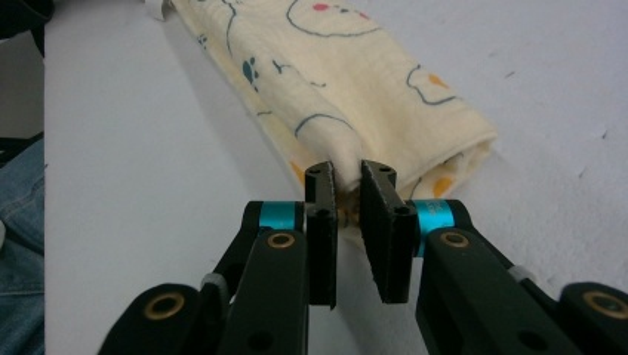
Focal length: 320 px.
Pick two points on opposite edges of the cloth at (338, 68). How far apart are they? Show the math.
True size: about 7.9 cm
Opposite edges: (273, 140), (378, 26)
Size in the image = sqrt((378 - 273)^2 + (140 - 26)^2) = 155 px
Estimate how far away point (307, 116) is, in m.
0.12
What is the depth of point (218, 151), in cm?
15.9
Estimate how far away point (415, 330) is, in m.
0.10
